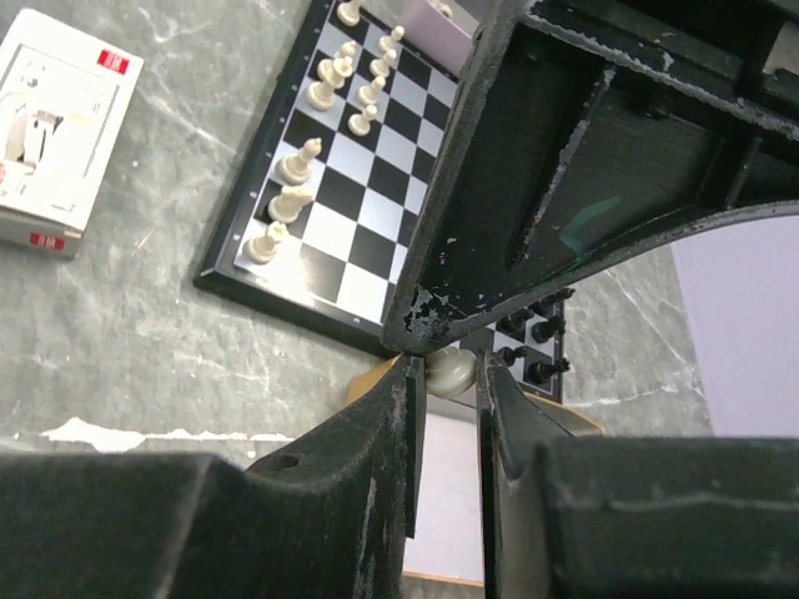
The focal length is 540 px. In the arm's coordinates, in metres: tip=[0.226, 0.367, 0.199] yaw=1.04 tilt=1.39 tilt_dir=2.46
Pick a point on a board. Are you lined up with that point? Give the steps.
Board: at (325, 286)
Spot straight below the gripper: (230, 458)
Gap right in the image ≈ 0.032 m
Gap up in the image ≈ 0.106 m
Image right, in the arm's axes = (cos(yaw), sin(yaw)) = (cos(1.04), sin(1.04)) = (0.506, 0.862)
Image up, in the arm's axes = (-sin(yaw), cos(yaw)) = (-0.862, 0.506)
Move = gap right * image right + gap up * image up = 0.032 * (0.506, 0.862) + 0.106 * (-0.862, 0.506) = (-0.075, 0.081) m
Goal = tip + move = (0.226, 0.367) + (-0.075, 0.081) = (0.151, 0.448) m
Distance to move = sqrt((-0.075)^2 + 0.081^2) = 0.110 m
Lined up (within 0.02 m)? 0.110 >= 0.02, so no
